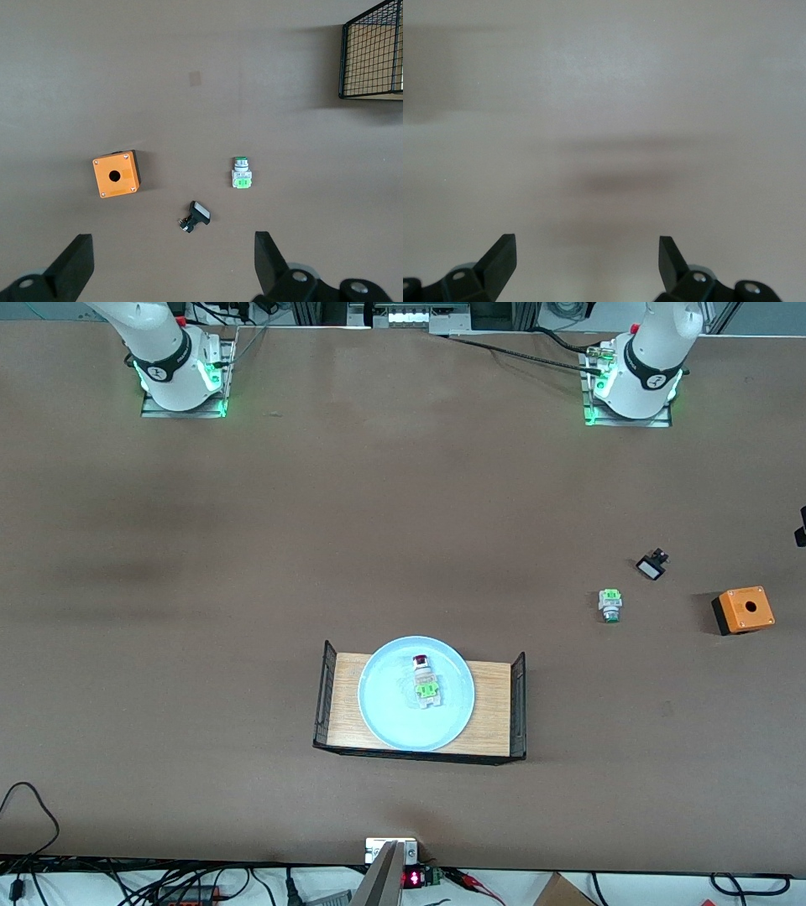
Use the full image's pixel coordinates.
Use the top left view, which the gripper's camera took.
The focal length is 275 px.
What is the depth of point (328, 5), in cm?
56.9
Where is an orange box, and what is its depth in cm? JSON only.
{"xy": [114, 173], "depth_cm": 52.5}
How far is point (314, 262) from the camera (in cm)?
61.8
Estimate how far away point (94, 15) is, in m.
0.55
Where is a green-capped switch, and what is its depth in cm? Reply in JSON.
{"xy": [241, 172], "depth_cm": 56.6}
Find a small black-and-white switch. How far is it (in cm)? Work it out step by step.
Location: (196, 216)
Edge pixels: (187, 232), (204, 206)
Size in the image = √((204 − 187)² + (232 − 206)²) = 31 px
Physical size ≈ 6.7 cm
Distance = focal length × physical size ÷ size in the image = 275 × 6.7 ÷ 31 = 59.4 cm
